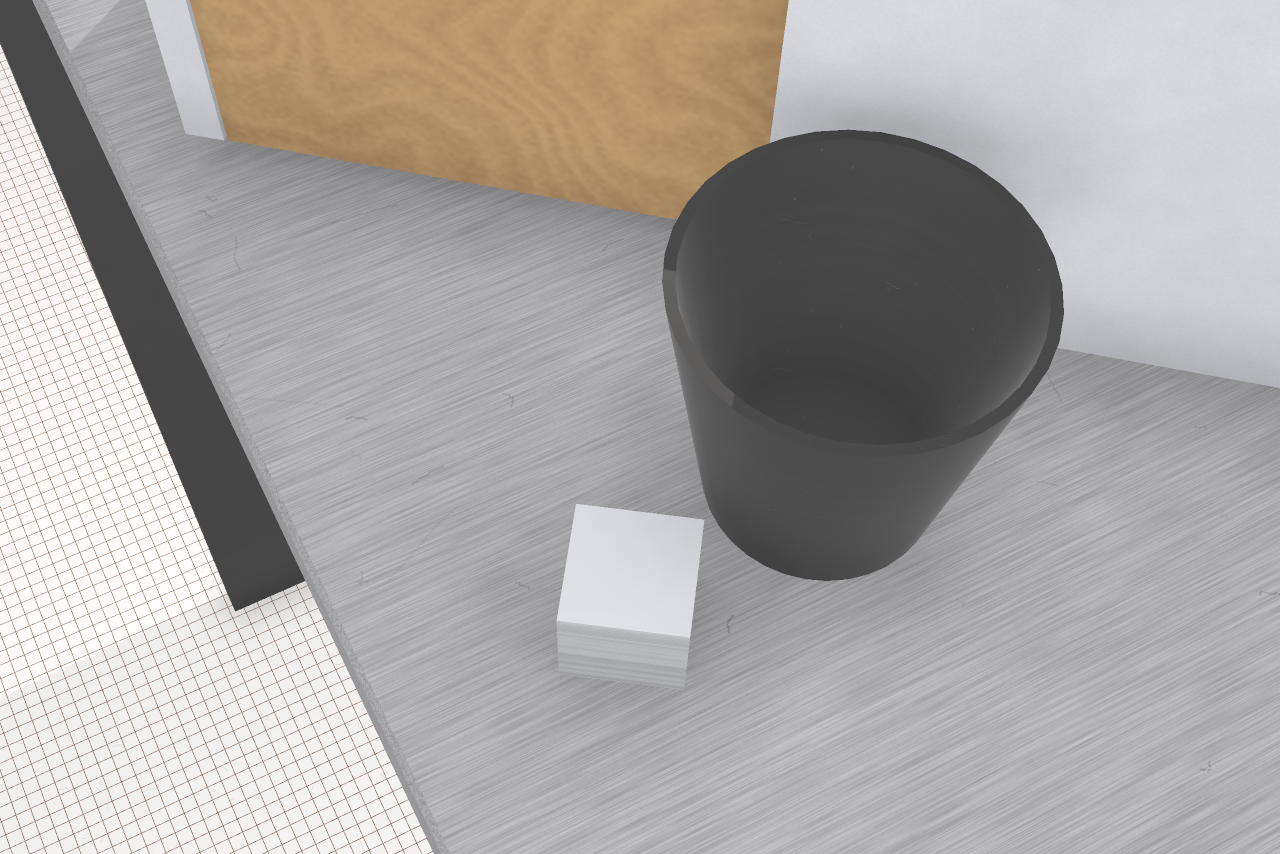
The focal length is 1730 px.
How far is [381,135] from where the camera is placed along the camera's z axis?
49.7 cm

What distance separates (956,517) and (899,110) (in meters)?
0.111

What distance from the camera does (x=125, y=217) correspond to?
1.032m

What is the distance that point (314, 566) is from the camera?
451 millimetres

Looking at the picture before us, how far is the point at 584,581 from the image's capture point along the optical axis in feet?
1.362

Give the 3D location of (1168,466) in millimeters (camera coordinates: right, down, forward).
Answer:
(145, 11, 473)

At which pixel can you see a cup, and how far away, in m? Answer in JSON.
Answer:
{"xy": [852, 340], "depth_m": 0.468}

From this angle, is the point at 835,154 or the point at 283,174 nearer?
the point at 835,154

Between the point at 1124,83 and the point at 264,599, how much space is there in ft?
3.880

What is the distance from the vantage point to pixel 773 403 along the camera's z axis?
476mm

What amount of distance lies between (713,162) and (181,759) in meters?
1.062

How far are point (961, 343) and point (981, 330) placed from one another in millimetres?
11

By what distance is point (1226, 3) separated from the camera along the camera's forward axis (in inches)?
14.79

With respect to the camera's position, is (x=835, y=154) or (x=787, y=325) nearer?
(x=835, y=154)

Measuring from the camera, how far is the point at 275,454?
468 millimetres

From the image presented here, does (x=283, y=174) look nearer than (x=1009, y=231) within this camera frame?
No

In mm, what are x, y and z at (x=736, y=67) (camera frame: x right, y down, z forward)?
(25, -92, 444)

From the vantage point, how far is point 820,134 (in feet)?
1.366
